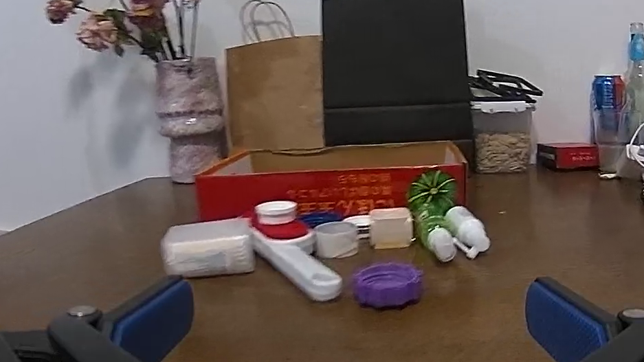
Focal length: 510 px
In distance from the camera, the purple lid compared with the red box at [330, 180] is closer.
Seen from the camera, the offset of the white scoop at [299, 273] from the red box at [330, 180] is 2 centimetres to the left, 7 centimetres down and 17 centimetres back.
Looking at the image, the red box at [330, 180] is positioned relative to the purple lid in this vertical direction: up.
